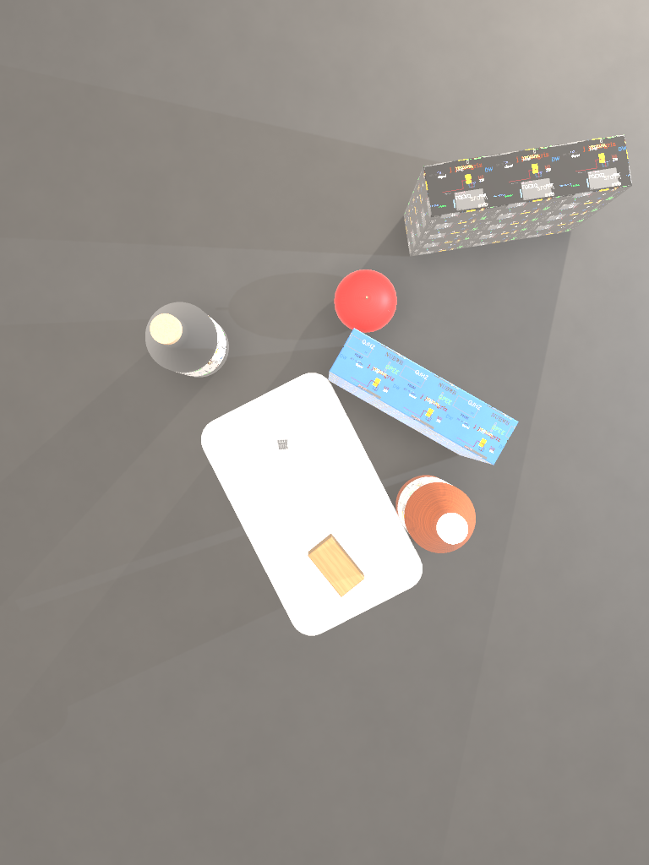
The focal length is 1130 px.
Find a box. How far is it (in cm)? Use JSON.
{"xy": [421, 399], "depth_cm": 113.1}
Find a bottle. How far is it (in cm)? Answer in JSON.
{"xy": [186, 340], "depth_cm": 117.8}
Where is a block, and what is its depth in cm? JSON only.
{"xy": [335, 565], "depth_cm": 121.7}
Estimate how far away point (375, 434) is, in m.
1.420
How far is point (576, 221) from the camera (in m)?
1.336
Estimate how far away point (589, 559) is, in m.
1.422
